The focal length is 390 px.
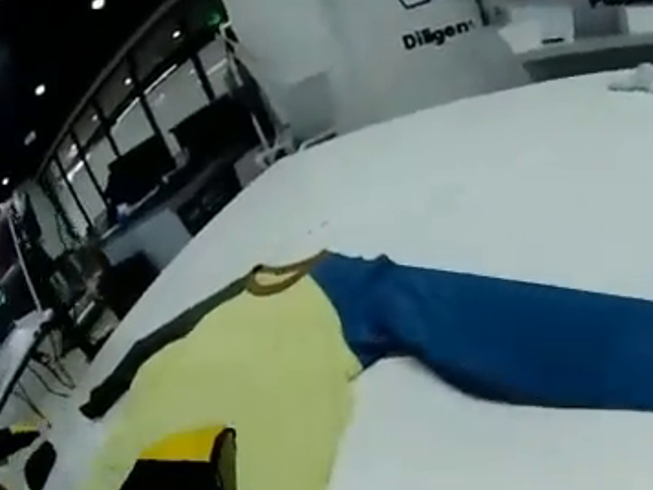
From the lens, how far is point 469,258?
36.1 cm

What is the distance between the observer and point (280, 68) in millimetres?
2457

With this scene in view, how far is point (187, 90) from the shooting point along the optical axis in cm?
371.3

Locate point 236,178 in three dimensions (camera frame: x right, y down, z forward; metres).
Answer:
(-0.628, -0.445, 2.573)

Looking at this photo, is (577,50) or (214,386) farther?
(577,50)

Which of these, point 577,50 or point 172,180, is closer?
point 577,50

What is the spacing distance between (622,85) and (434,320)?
706 millimetres

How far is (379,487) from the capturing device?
0.694 feet

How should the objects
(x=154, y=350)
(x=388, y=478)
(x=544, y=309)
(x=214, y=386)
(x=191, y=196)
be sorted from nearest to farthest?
(x=388, y=478) → (x=544, y=309) → (x=214, y=386) → (x=154, y=350) → (x=191, y=196)

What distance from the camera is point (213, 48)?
132.76 inches

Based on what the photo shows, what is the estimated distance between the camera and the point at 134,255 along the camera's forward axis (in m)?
2.55

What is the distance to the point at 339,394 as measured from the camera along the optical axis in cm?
29.3

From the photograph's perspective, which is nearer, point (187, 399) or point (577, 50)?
point (187, 399)

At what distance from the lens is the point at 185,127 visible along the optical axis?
11.801ft

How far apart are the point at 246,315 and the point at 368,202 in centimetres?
26.4

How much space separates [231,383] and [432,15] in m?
2.56

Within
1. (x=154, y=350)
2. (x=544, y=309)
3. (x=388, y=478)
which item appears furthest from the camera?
(x=154, y=350)

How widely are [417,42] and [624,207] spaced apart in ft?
8.01

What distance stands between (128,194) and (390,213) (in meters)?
2.76

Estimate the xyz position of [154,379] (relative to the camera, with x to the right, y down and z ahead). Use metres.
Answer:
(-0.239, 0.166, 0.456)

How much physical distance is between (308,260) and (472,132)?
16.35 inches

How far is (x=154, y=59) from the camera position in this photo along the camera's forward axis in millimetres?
3647

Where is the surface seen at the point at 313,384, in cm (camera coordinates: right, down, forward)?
(-1.6, 11.8, 31.7)
